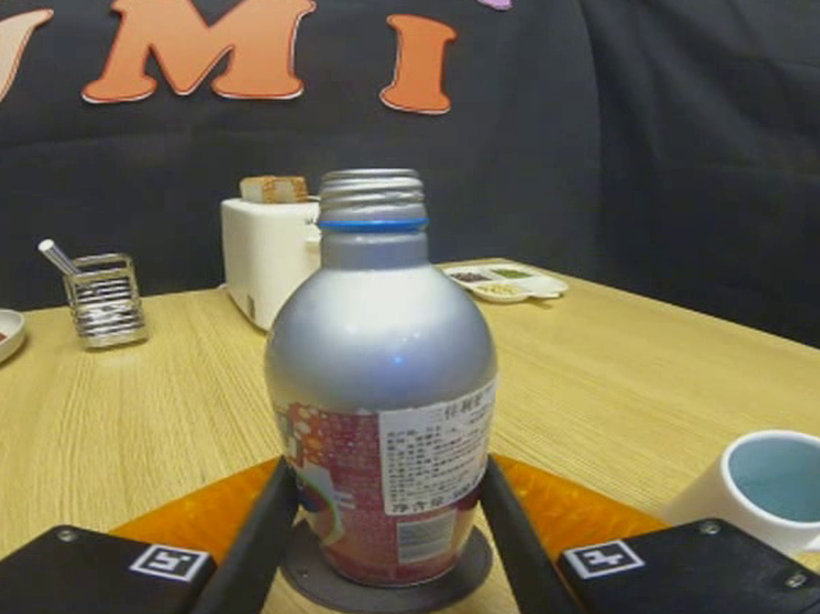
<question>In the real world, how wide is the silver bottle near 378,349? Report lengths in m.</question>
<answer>0.056 meters</answer>
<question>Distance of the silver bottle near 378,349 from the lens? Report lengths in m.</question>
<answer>0.097 meters</answer>
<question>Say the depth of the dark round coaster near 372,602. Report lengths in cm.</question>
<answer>12.8 centimeters</answer>
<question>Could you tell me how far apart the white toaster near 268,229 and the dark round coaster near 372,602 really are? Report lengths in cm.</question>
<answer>33.8 centimeters</answer>
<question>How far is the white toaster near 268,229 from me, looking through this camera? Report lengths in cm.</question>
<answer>38.6 centimeters</answer>
